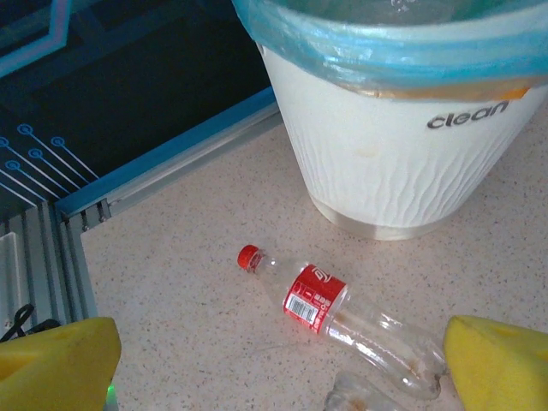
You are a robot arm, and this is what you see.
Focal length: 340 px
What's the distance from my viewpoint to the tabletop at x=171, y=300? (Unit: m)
0.433m.
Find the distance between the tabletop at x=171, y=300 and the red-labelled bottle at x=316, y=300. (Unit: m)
0.201m.
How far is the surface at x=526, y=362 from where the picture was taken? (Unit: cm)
6.5cm.
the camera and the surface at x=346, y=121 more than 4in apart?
Yep.
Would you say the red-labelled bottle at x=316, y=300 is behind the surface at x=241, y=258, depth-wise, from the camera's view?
Nope.
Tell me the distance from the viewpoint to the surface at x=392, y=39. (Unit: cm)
16.1cm.
